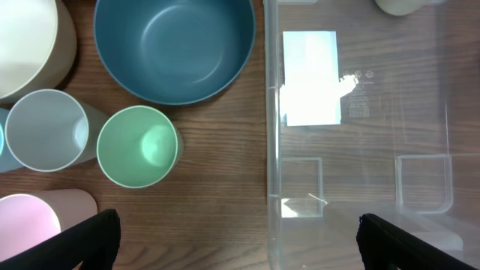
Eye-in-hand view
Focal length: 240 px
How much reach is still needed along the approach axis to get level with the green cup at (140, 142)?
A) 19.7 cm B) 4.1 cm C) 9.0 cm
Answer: A
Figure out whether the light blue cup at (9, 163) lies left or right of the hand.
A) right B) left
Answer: B
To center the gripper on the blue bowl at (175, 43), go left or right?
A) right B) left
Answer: B
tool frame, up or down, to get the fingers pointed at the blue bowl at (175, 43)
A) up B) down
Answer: A
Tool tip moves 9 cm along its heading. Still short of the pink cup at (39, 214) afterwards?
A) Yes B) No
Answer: A
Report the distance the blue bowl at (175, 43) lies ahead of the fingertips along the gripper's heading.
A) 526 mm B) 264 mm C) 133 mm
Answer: B
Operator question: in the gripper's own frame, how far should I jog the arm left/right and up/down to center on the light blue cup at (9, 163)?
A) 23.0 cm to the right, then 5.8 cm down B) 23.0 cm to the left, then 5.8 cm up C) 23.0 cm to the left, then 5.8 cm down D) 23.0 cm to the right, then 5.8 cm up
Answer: C
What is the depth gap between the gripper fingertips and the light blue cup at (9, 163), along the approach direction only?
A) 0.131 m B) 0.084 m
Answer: A
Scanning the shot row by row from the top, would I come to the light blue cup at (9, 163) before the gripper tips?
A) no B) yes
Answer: B
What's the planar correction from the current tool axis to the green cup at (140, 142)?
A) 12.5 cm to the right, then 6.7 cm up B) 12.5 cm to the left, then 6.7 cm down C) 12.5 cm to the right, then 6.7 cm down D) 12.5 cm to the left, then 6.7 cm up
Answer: B
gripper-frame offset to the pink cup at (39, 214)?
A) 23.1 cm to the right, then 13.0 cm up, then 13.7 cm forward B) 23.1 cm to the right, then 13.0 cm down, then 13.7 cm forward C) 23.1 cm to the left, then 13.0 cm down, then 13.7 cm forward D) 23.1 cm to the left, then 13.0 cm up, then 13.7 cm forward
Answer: C
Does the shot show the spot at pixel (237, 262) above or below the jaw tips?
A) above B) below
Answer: B
